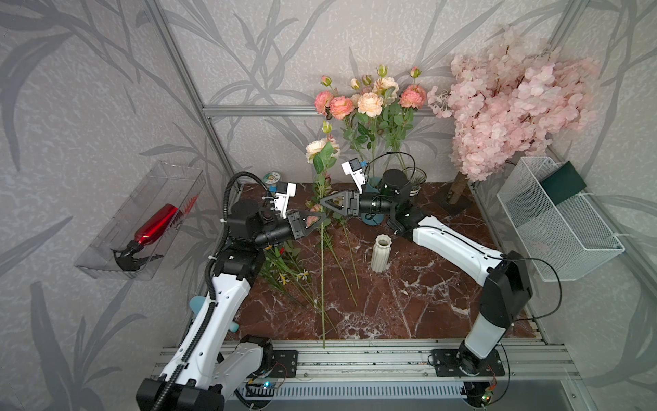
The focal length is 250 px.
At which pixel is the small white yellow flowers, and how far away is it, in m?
(281, 279), 0.853 m
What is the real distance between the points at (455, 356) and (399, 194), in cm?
55.0
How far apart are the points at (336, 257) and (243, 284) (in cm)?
50.6
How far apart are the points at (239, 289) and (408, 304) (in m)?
0.600
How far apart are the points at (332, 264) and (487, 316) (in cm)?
56.7
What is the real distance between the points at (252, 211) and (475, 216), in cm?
97.9
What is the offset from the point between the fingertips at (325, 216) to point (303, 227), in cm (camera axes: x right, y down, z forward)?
-5.2, 2.4, -3.3
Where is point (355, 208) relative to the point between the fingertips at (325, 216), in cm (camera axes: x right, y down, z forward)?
7.5, -2.2, -2.8
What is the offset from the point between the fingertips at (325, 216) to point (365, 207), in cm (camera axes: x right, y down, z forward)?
10.1, -2.5, -0.5
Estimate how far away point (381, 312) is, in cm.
85.1
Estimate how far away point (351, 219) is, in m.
1.104
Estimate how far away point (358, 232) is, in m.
1.055
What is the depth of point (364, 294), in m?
0.892
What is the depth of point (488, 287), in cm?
45.7
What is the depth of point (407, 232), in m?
0.597
